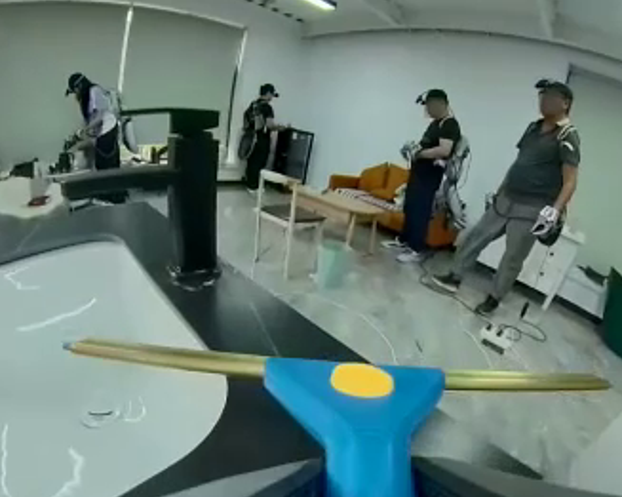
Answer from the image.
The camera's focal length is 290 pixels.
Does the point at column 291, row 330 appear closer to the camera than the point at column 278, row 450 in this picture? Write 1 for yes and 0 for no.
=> 0
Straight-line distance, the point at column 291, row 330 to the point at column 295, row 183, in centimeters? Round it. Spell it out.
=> one hundred seventy centimetres
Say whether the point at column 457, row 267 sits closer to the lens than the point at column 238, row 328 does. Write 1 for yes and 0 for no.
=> 0
